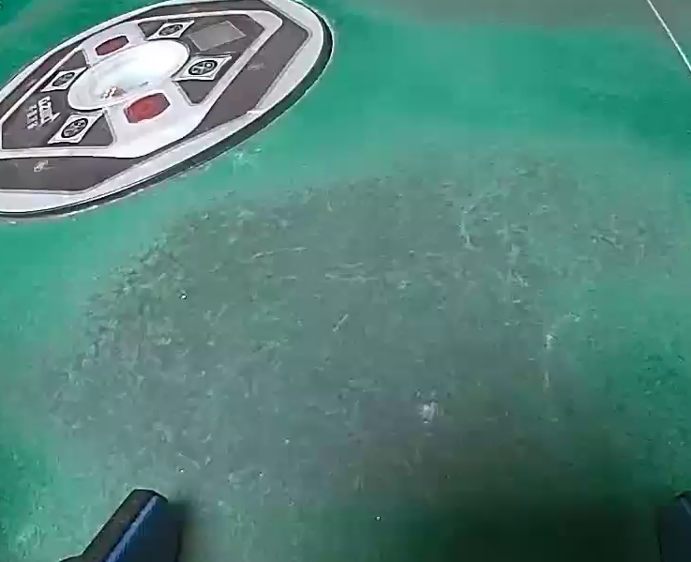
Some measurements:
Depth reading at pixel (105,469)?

127 millimeters.

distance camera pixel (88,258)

176 millimeters.

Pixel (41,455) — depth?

131 millimeters.

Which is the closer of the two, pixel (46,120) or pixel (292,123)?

Pixel (292,123).

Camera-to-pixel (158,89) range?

242 millimeters.

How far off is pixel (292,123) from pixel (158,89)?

78 millimeters.

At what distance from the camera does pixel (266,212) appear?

179 millimeters.

